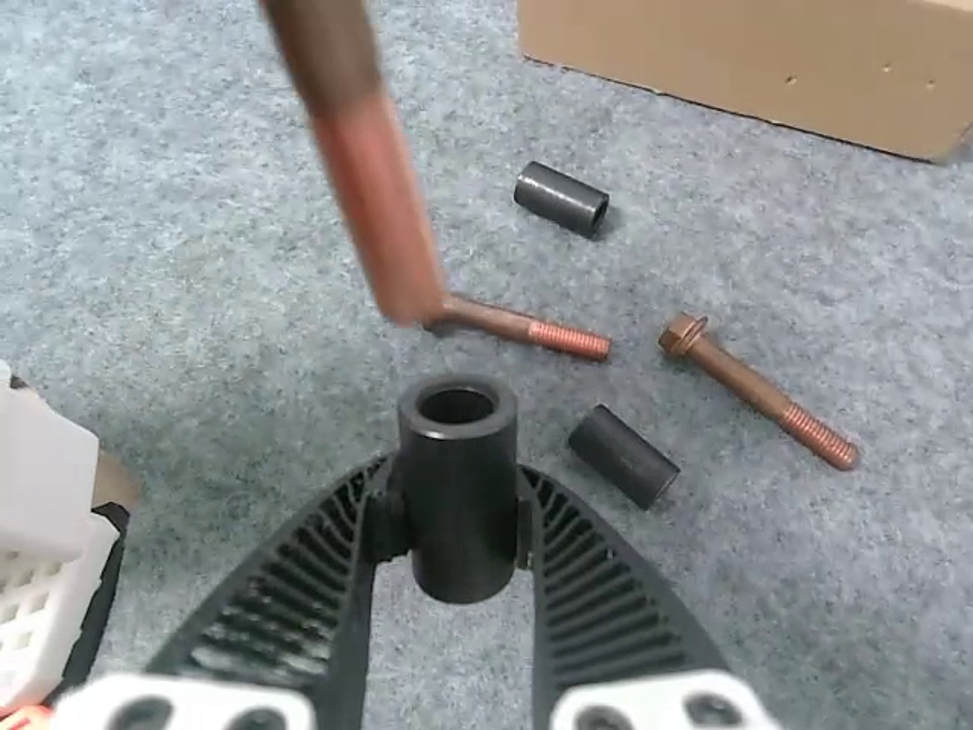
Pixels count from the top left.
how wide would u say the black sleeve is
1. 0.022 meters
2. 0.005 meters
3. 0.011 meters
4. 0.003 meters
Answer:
1.
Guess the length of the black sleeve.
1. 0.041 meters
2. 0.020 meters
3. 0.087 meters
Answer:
1.
